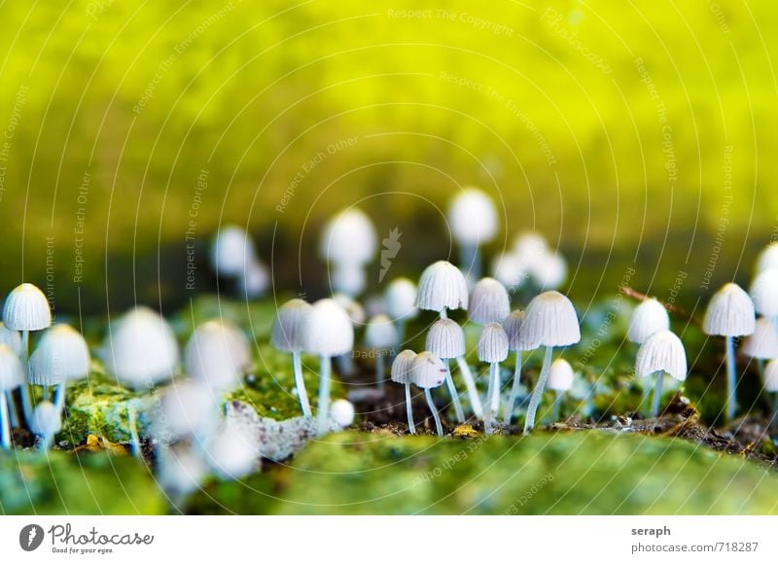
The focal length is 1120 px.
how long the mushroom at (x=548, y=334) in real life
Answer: ~2.8 centimetres.
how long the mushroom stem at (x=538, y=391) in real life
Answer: ~1.9 centimetres.
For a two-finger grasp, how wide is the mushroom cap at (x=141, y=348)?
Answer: ~1.5 centimetres.
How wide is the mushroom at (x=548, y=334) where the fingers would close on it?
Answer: ~1.2 centimetres.
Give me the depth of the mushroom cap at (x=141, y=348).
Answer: ~22.8 centimetres.
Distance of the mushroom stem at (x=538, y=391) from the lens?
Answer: ~23.1 centimetres.
